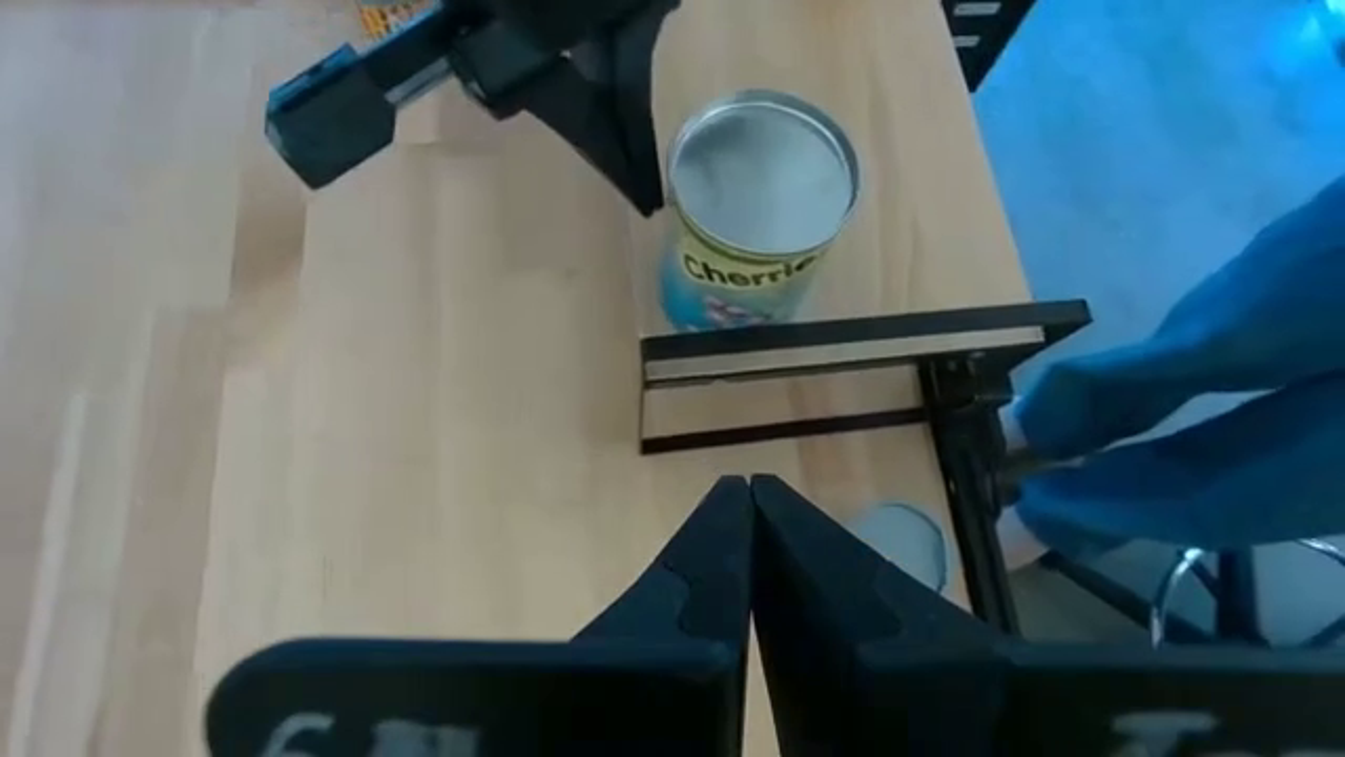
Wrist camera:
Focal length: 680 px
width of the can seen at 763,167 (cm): 6.2
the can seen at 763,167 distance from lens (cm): 24.5
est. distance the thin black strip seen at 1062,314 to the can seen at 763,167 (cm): 15.9
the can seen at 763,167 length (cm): 9.0
